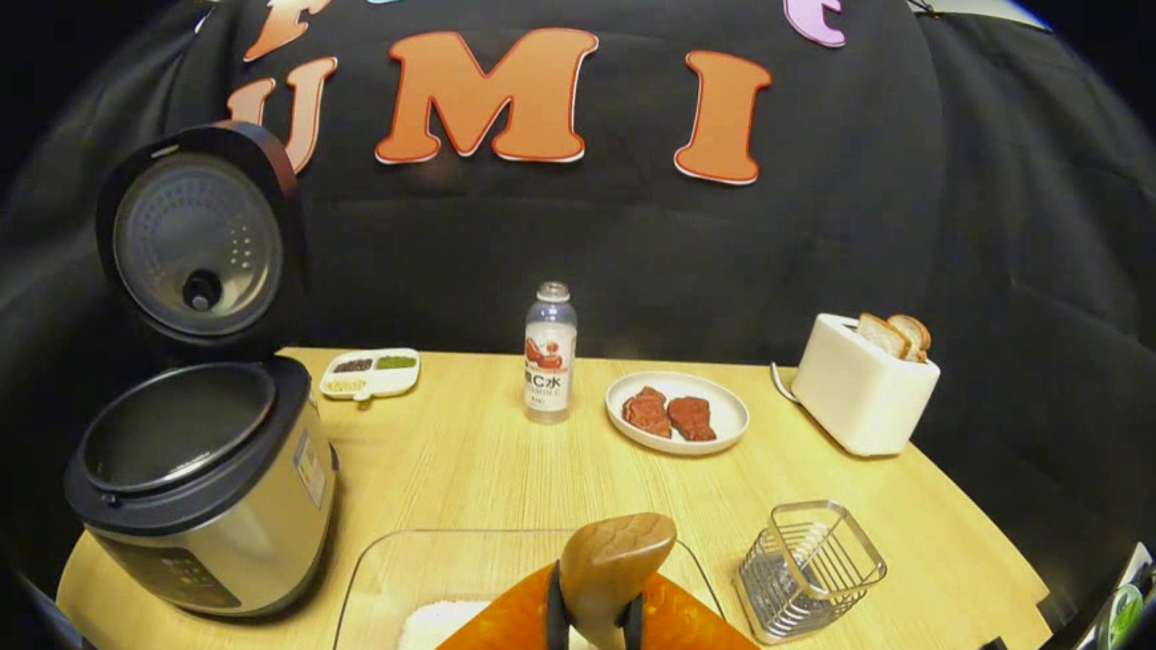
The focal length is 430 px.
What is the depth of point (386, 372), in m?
0.673
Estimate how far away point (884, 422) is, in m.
0.462
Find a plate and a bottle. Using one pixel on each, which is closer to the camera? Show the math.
Plate: pixel (729, 418), depth ≈ 59.1 cm
Bottle: pixel (552, 321), depth ≈ 52.0 cm
Comparison: 52.0 < 59.1
Answer: bottle
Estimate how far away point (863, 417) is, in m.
0.479
